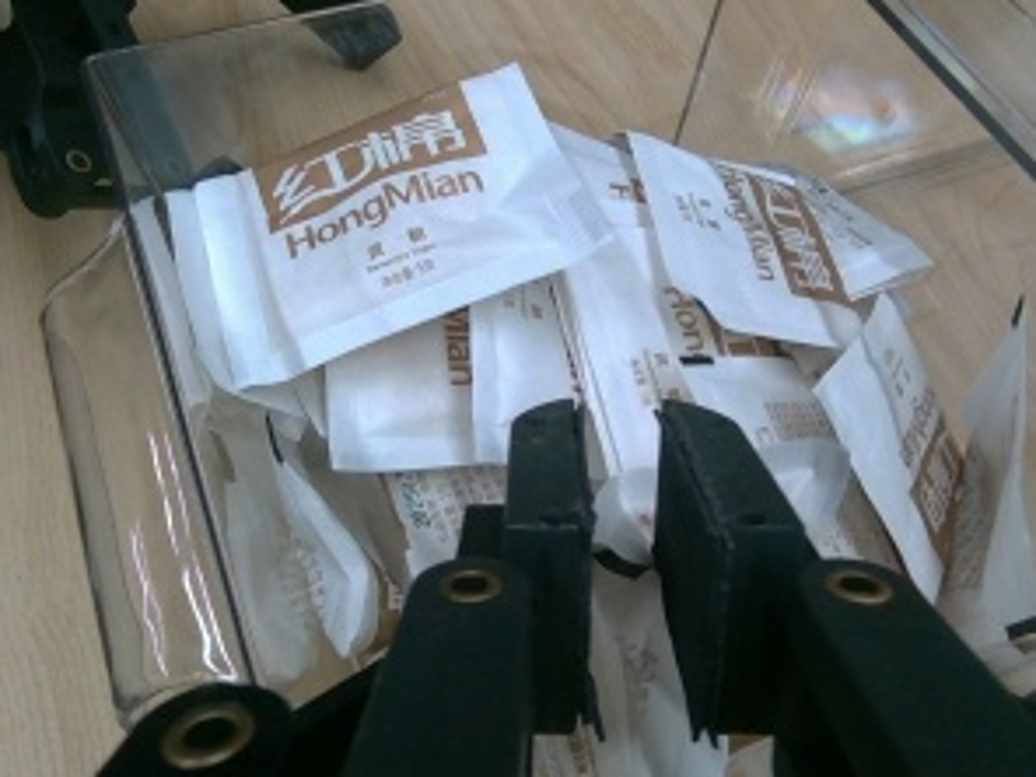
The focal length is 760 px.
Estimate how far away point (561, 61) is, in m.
0.29
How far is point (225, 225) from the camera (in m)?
0.14
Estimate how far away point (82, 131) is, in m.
0.17
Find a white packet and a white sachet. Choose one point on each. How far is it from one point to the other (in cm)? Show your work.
White packet: pixel (425, 208), depth ~ 13.4 cm
White sachet: pixel (397, 383), depth ~ 13.3 cm
Offset across the image ~ 3.1 cm
Depth offset = 13.4 - 13.3 = 0.1 cm
Distance = sqrt(offset across the image**2 + depth offset**2) = sqrt(3.1**2 + 0.1**2) = 3.1 cm
